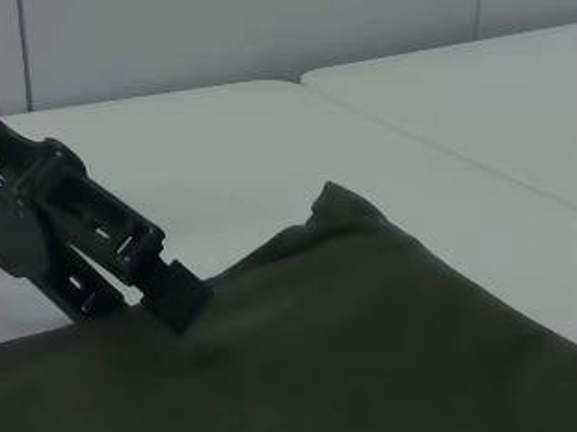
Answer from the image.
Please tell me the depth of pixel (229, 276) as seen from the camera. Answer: approx. 50.8 cm
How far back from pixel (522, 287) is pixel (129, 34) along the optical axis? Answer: approx. 28.7 cm
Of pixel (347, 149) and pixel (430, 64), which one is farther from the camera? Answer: pixel (430, 64)
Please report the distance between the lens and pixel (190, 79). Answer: approx. 82.6 cm
